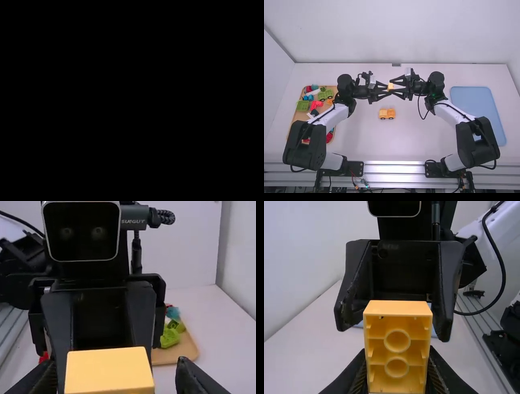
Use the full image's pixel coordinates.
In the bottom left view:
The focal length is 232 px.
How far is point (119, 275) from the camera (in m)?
0.17
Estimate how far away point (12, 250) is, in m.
0.24
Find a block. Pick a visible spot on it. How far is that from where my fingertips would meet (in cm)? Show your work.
Where the fingertips would meet: pixel (115, 371), depth: about 9.5 cm
Block: pixel (108, 375), depth: about 8.2 cm
Forward = object depth - fingertip depth = 8.2 - 9.5 = -1.3 cm
Right of the fingertips: about -0.2 cm
Down from the fingertips: about -0.3 cm
Straight-line distance = sqrt(forward^2 + right^2 + down^2) = sqrt((-1.3)^2 + (-0.2)^2 + (-0.3)^2) = 1.3 cm
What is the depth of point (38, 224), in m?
0.76
